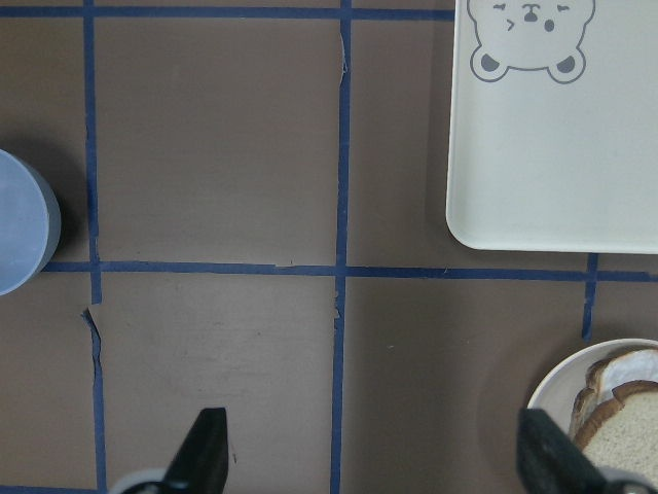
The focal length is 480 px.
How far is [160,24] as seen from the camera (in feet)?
1.457

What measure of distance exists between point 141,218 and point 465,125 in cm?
32.1

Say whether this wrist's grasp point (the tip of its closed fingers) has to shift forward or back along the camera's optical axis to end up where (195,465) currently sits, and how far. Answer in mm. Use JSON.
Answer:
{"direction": "back", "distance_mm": 46}

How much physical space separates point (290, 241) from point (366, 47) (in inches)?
7.64

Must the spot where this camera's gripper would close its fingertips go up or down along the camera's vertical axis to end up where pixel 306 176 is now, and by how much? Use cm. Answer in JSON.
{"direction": "up", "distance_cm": 12.7}

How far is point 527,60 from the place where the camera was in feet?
1.434

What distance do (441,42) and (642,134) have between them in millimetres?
205

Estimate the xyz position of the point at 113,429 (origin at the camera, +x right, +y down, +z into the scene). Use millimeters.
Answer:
(-222, 184, 485)

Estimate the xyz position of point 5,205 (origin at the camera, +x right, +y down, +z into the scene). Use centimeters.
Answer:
(-31.3, -4.2, 45.5)

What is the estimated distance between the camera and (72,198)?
0.462 metres

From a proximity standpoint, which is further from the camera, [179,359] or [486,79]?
[179,359]

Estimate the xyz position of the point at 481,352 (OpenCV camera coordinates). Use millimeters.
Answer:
(147, 102, 469)

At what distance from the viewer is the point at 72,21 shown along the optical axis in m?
0.445

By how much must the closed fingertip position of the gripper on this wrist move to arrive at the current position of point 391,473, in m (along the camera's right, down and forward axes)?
(0.048, 0.170, 0.323)

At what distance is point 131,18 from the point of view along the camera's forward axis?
44.4 cm

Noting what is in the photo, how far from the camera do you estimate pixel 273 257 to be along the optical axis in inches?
18.25

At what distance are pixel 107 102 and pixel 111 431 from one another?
12.89 inches

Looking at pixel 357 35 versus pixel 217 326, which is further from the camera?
pixel 217 326

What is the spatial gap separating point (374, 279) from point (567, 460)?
0.349m

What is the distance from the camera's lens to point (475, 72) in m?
0.439

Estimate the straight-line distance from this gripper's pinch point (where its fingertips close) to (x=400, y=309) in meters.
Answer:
0.310

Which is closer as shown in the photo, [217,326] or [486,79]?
[486,79]

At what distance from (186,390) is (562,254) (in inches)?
15.46

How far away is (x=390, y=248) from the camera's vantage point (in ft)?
1.509

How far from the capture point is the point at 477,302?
0.463 meters
